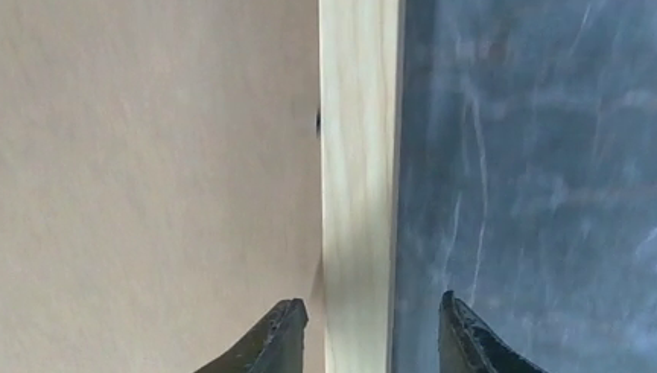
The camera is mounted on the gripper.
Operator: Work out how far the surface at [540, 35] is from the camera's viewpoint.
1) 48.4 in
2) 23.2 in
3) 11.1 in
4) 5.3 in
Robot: 4
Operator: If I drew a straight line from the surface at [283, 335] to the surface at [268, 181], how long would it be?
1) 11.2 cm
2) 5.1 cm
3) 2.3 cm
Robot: 2
